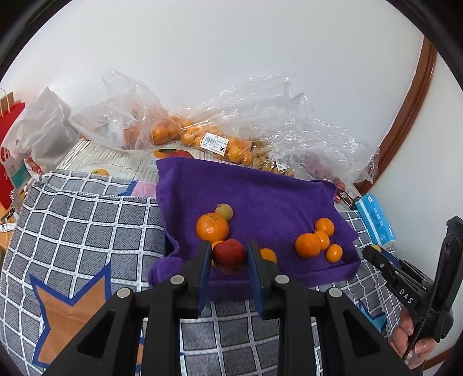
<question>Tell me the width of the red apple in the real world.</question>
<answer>About 0.9 inches.</answer>
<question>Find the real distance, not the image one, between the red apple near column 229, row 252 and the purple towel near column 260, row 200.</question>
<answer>About 8.7 inches.</answer>
